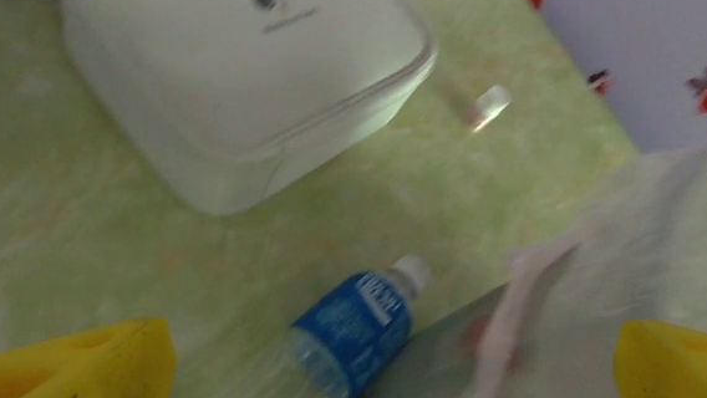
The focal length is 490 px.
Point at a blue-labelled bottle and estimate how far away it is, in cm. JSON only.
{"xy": [351, 326], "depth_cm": 32.4}
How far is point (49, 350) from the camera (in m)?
0.076
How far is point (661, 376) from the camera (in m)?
0.079
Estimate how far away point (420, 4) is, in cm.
62.7
